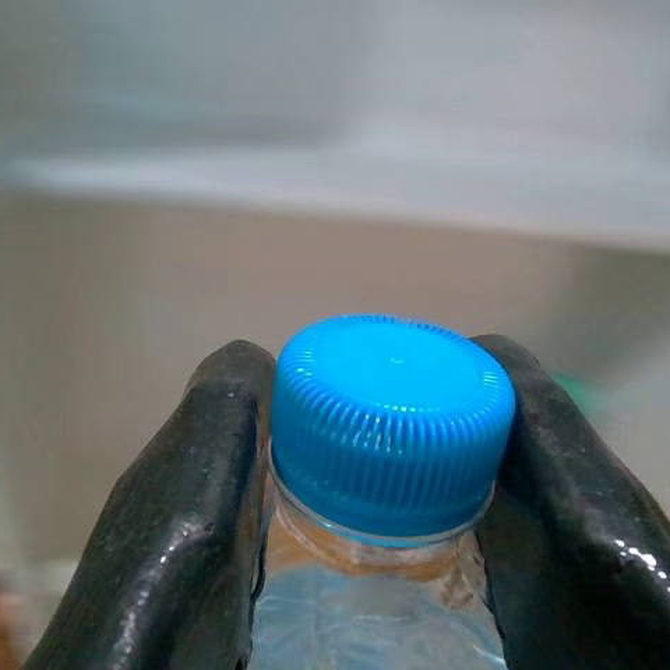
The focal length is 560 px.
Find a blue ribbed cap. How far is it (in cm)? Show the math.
Pixel: (392, 408)
Opposite edges: (274, 407), (504, 446)
Apparent size = √((504 − 274)² + (446 − 407)²) = 233 px
True size ≈ 2.9 cm
Distance from the camera = focal length × true size / apparent size = 560 × 2.9 / 233 = 7.0 cm
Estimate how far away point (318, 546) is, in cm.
7.2
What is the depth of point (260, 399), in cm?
7.2
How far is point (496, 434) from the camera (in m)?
0.066
